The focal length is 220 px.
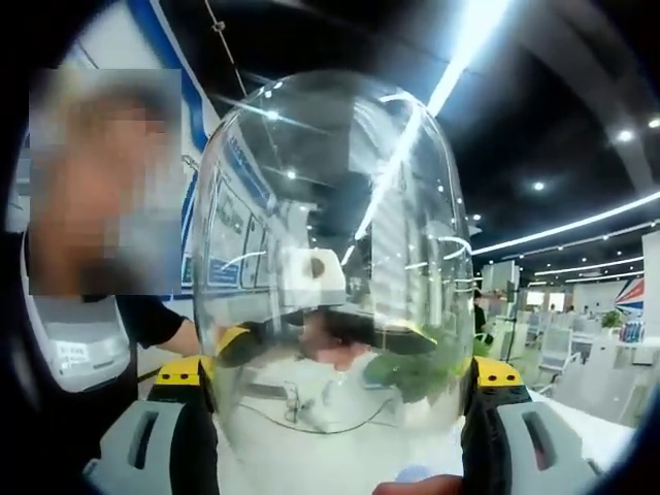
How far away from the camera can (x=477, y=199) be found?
2839 millimetres

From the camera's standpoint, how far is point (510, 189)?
229.0 cm

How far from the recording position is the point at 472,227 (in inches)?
140.34

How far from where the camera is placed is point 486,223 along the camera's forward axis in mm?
3300

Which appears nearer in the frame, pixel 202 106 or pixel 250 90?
pixel 202 106

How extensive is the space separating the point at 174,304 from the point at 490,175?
3.936 meters

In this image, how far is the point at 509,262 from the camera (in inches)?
140.34

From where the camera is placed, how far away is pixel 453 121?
1758 mm

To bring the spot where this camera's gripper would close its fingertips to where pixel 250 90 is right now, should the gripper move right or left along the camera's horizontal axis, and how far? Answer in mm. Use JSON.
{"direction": "left", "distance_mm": 980}

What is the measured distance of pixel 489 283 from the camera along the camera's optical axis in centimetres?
394.0

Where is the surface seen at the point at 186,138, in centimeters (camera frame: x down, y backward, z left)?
(-99.5, -134.4, 131.0)

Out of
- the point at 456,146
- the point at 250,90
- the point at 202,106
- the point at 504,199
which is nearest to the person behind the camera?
the point at 202,106

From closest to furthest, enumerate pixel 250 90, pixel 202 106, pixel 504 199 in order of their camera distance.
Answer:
pixel 202 106, pixel 250 90, pixel 504 199

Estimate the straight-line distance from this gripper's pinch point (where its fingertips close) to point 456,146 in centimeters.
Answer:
275.4

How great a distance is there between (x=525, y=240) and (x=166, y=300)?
5.613m

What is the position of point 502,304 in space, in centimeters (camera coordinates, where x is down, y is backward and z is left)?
(94.2, -316.2, -306.3)

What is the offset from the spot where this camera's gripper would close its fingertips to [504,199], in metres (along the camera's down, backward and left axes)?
(-0.889, -2.418, -2.516)

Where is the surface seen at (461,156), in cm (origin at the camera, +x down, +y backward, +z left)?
(-121.4, -220.0, -152.0)

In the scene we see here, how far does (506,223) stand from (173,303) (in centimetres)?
486.7

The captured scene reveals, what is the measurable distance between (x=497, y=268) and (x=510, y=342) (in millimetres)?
1767

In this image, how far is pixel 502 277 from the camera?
360.7 cm

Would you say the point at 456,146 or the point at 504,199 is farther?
the point at 504,199

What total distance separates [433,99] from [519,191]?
2.088 m

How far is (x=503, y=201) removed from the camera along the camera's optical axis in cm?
259.3

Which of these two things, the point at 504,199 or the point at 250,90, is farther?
the point at 504,199

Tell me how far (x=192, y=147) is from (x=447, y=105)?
245.2cm
